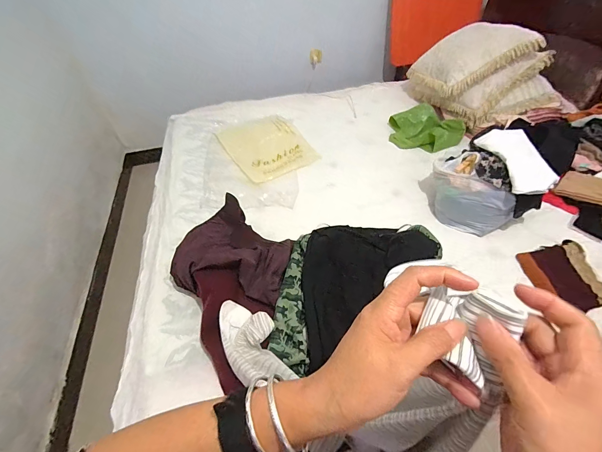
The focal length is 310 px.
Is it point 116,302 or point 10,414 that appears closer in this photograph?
point 10,414

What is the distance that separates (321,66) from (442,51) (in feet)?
4.32

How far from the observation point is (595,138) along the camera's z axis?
1283 millimetres

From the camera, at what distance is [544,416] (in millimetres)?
181

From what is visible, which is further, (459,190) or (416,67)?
(416,67)

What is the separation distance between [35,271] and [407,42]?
2532 millimetres

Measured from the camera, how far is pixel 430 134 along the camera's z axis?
1490 millimetres

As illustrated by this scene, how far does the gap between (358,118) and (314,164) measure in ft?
1.43

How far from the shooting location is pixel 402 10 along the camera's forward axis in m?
2.09

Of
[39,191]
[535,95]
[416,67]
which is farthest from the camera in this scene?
[416,67]

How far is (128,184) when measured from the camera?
88.56 inches

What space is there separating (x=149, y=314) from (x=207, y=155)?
799mm

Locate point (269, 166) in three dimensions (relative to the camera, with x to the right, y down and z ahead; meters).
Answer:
(-0.145, -0.272, 1.435)

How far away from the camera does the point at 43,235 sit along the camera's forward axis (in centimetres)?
136.8

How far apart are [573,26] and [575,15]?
0.05 meters

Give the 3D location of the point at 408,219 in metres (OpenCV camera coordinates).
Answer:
(0.420, -0.026, 1.221)

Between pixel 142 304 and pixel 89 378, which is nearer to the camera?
pixel 142 304

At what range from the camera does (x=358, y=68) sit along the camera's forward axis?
8.396 feet

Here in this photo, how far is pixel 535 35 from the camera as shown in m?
1.35

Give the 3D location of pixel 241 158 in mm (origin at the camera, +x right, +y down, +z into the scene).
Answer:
(-279, -313, 1458)

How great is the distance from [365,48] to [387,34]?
25.3 centimetres

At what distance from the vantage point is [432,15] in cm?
207.8

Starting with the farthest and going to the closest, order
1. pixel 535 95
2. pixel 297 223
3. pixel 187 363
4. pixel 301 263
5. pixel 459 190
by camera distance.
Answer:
pixel 535 95 > pixel 297 223 > pixel 459 190 > pixel 301 263 > pixel 187 363
